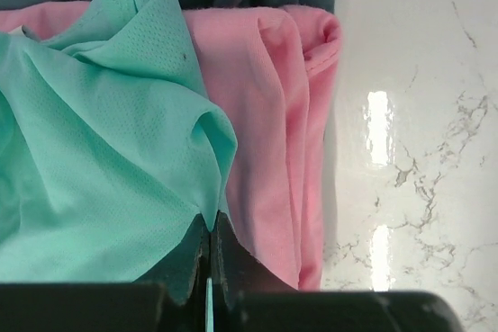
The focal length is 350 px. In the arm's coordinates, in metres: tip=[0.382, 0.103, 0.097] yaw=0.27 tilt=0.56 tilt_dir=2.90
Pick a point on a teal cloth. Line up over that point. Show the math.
Teal cloth: at (76, 148)
Spot straight below the gripper: (236, 189)
Offset right in the image ~ -0.065 m
Offset up in the image ~ 0.021 m
Image right, in the arm's axes = (cos(yaw), sin(yaw)) = (cos(0.27), sin(0.27)) = (0.964, 0.267)
Image up, in the arm's axes = (-sin(yaw), cos(yaw)) = (-0.267, 0.964)
Move = offset right * image right + offset up * image up = -0.065 * (0.964, 0.267) + 0.021 * (-0.267, 0.964) = (-0.068, 0.003) m
New position = tip + move = (0.382, 0.103) + (-0.068, 0.003) = (0.314, 0.106) m
Length of the move = sqrt((-0.068)**2 + 0.003**2) = 0.068 m
Already lined up (within 0.02 m)? 0.068 >= 0.02, so no
